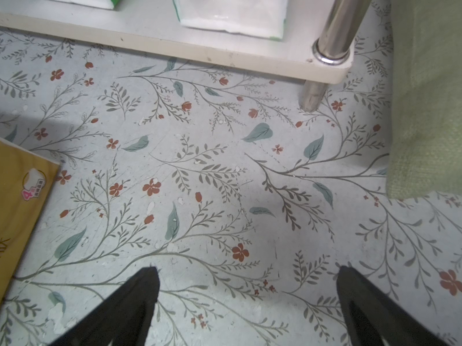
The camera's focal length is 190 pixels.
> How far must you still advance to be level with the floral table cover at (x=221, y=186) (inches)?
4.2 in
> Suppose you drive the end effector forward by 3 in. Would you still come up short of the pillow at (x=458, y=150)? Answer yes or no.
no
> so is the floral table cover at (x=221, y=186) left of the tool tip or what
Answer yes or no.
yes
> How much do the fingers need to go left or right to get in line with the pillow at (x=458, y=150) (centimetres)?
12.1 cm right
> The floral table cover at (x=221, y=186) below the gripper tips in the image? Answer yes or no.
no
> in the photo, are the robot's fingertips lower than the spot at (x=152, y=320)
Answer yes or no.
no
